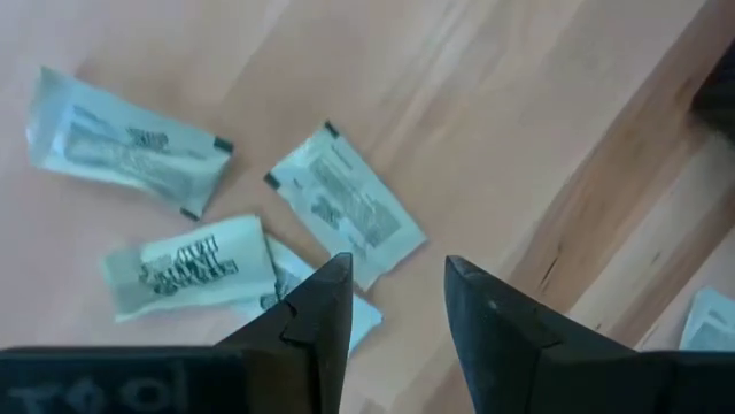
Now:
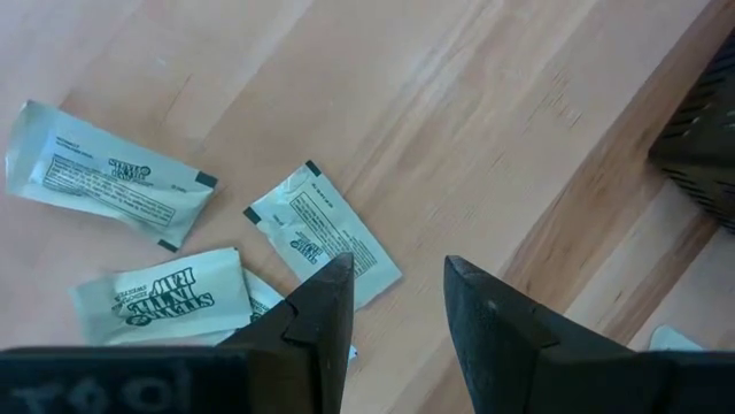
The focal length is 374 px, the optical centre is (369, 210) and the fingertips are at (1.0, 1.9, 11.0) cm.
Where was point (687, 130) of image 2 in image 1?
out of view
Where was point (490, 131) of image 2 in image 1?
[515, 86]
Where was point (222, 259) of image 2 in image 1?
[243, 226]
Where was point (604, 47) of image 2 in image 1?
out of view
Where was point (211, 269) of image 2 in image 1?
[233, 237]
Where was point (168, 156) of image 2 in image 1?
[184, 123]
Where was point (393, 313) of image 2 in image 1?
[417, 279]
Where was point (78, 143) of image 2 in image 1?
[95, 112]
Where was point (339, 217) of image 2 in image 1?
[360, 179]
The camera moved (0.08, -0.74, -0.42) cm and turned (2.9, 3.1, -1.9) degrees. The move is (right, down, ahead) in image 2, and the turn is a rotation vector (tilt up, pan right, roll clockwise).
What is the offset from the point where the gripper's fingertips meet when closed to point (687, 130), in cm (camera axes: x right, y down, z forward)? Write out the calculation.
In image 1: out of view, so can't triangulate
Estimated depth ≈ 16.1 cm
Right of the camera ≈ 13.9 cm
Down from the camera ≈ -3.5 cm
From the fingertips = (right, down, depth) − fingertips = (13.9, -3.5, 16.1) − (1.0, 1.9, 11.0) = (12.9, -5.4, 5.1) cm
If I closed now, would that point be between the fingertips? no
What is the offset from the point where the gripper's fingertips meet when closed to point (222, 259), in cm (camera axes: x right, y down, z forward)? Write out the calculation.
In image 1: (243, 226)
Lens distortion: small
With the camera's turn undone = (243, 226) rotated by (-2.9, -3.1, 1.9) degrees = (219, 241)
Disparity in y = 241 − 259 = -18 px
Pixels from centre = 241 − 210 = 31 px
Depth = (focal length × move down − pixels from centre × move ahead) / disparity = (374 × (-0.74) − 31 × (-0.42)) / (-18) = (-276.76 − (-13.02)) / (-18) = -263.74 / (-18) = 14.7 cm
Right of the camera = (x − centre x) × depth / focal length = (222 − 369) × 14.7 / 374 = -5.8 cm
Down from the camera = (y − centre y) × depth / focal length = (259 − 210) × 14.7 / 374 = 1.9 cm
From the fingertips = (right, down, depth) − fingertips = (-5.8, 1.9, 14.7) − (1.0, 1.9, 11.0) = (-6.8, 0.0, 3.7) cm
If I closed now, would that point be between the fingertips? no
